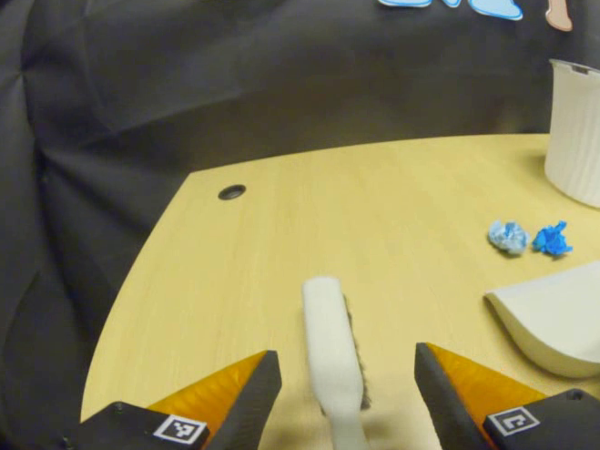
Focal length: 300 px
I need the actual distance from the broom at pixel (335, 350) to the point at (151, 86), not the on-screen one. ~0.665 m
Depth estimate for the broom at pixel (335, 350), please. ~0.197 m
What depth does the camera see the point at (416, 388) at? ~0.199 m
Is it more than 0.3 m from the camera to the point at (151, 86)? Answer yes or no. Yes
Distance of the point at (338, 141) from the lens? ~0.633 m
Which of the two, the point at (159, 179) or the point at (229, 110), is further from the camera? The point at (159, 179)
